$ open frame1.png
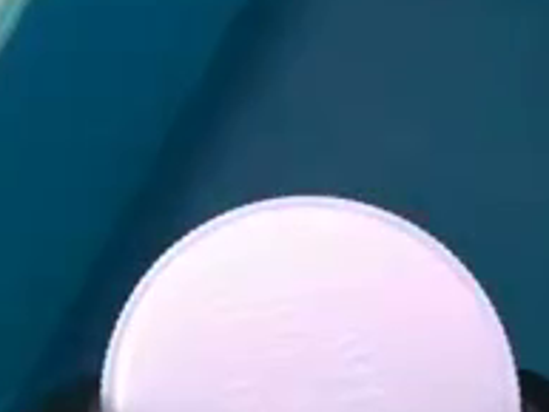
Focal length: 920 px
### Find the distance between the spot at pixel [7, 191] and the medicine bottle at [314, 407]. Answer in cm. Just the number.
8.7

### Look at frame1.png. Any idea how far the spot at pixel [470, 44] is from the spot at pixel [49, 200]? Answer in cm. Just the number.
9.9

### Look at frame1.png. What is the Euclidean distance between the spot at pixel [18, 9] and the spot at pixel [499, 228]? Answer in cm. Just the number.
11.1

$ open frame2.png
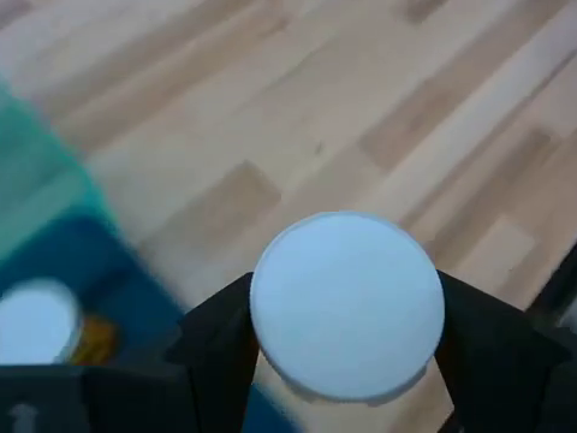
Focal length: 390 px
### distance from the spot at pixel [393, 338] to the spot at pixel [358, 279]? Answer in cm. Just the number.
1.6

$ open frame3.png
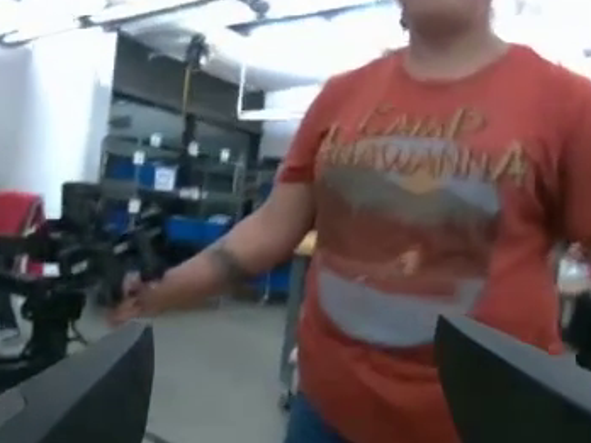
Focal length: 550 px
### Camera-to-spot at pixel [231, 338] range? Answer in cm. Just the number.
468.3

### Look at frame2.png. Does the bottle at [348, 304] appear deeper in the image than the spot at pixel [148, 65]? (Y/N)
N

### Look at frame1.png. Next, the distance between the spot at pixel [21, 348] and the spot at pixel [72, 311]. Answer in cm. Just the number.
1.6

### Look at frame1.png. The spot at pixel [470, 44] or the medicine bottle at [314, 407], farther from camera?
spot at pixel [470, 44]

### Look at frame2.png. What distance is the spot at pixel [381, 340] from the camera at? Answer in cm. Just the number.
8.9

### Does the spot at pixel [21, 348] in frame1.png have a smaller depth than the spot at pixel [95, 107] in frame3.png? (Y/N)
Y

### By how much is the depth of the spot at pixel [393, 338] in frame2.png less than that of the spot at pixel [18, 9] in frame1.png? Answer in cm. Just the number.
5.8

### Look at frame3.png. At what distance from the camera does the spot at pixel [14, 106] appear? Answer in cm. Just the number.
469.5

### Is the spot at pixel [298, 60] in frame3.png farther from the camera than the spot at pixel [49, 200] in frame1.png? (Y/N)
Y

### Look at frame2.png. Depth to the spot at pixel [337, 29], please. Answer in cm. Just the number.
38.4

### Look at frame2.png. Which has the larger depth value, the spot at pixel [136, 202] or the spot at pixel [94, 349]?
spot at pixel [136, 202]

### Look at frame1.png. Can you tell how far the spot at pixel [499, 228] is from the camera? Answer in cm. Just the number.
20.2

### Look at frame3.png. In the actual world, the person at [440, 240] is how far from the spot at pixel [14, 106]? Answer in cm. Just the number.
495.1

